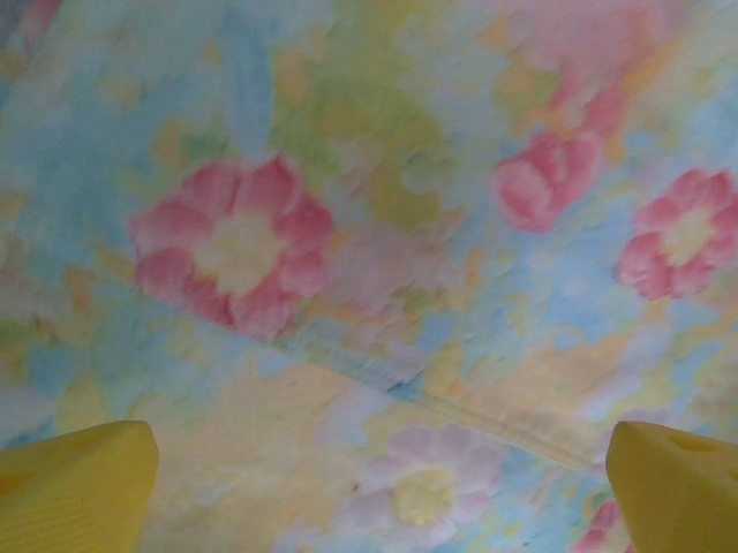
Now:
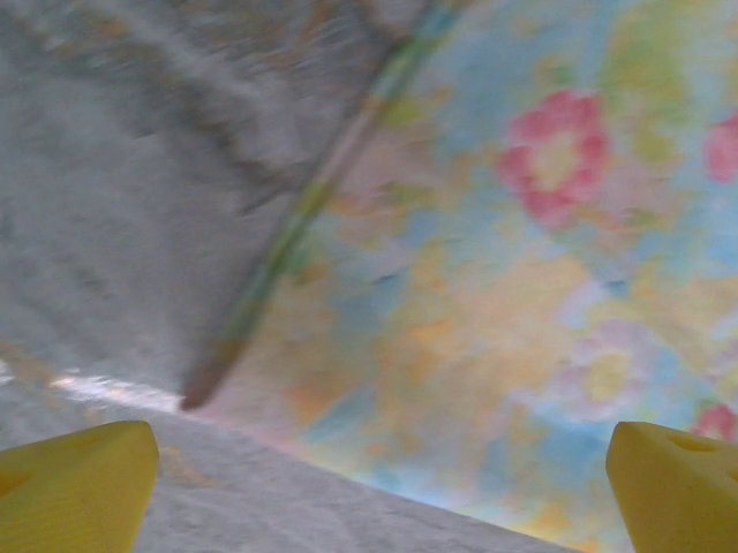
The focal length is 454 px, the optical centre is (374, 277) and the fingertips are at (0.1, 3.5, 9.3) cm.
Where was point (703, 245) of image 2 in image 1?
[534, 313]
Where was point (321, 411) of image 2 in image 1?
out of view
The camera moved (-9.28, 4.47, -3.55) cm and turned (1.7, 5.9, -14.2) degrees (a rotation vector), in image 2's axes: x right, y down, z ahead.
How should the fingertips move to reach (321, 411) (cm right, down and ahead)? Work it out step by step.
Same point in image 1: out of view, so can't triangulate
Estimated depth ≈ 13.6 cm
Right of the camera = (x − centre x) × depth ÷ focal length = (321 − 374) × 13.6 ÷ 454 = -1.6 cm
Down from the camera = (y − centre y) × depth ÷ focal length = (411 − 277) × 13.6 ÷ 454 = 4.0 cm
From the fingertips = (right, down, depth) − fingertips = (-1.6, 4.0, 13.6) − (0.1, 3.5, 9.3) = (-1.7, 0.5, 4.3) cm
Between the fingers? no
